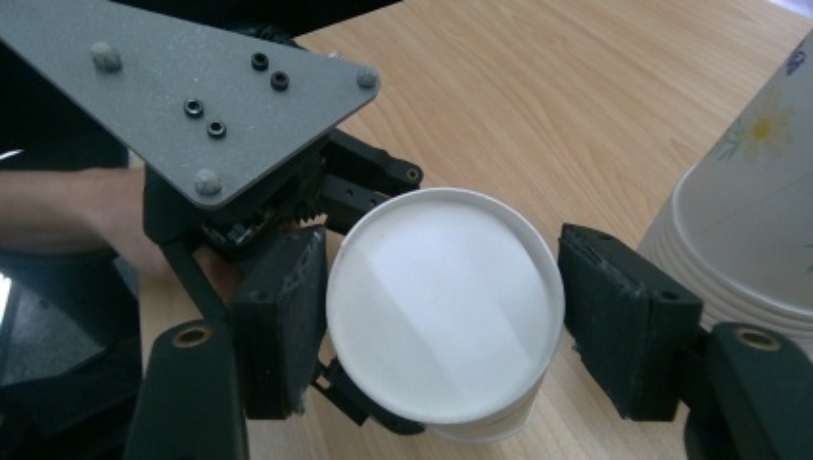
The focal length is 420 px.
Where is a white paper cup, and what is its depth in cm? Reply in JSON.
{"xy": [447, 296], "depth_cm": 8.9}
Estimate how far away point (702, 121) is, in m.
0.315
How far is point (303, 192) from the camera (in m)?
0.162
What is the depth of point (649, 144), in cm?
30.7
